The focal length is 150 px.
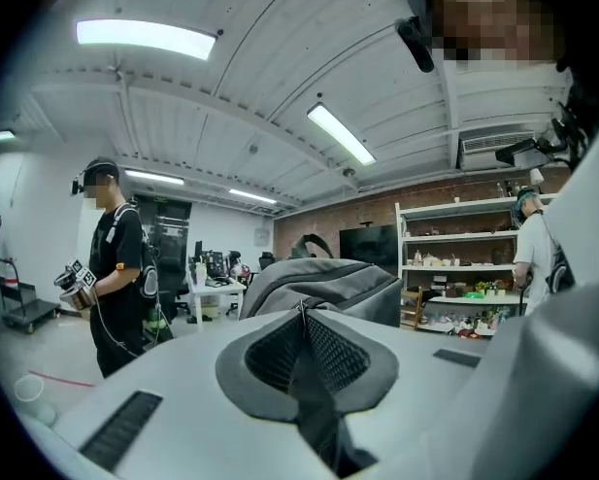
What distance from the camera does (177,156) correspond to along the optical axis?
2212mm

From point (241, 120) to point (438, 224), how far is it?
3465mm

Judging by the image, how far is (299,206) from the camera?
186.95 inches

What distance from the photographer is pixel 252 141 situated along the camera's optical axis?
2.08m

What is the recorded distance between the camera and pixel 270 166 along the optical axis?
286.3cm

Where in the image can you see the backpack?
[320, 281]

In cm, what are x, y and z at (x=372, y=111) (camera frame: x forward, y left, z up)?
(138.6, -91.0, 162.9)

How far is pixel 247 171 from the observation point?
3.02 metres

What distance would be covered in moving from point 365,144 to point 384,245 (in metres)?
1.78

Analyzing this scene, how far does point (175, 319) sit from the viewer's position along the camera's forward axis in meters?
1.89

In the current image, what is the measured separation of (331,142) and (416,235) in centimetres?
227.2

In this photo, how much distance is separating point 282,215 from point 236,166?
2.55m

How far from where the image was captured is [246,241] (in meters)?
4.87

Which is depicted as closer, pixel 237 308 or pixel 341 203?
pixel 237 308

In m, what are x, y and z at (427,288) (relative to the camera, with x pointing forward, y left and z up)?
(2.070, -2.287, -0.870)

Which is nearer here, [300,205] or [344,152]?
[344,152]

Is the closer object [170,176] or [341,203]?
[170,176]

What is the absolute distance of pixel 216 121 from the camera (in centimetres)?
159.8
